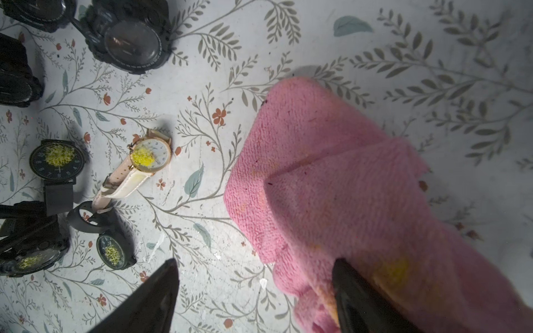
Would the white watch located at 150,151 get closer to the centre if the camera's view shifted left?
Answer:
Yes.
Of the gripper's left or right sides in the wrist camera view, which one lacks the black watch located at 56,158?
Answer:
Right.
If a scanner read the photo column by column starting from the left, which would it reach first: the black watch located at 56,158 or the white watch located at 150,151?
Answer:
The black watch.
